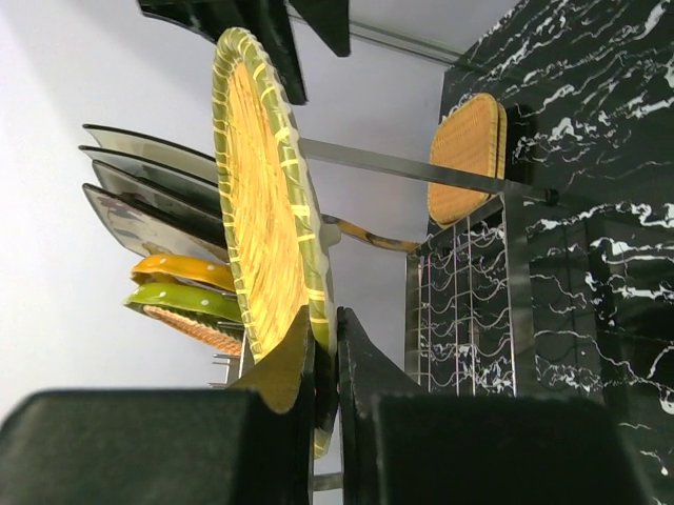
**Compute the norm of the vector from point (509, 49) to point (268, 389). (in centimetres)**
75.8

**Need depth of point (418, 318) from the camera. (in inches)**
29.1

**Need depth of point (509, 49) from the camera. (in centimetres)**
66.9

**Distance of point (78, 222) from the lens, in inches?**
27.4

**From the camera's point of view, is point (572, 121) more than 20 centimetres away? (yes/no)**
yes

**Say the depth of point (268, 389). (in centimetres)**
7.2

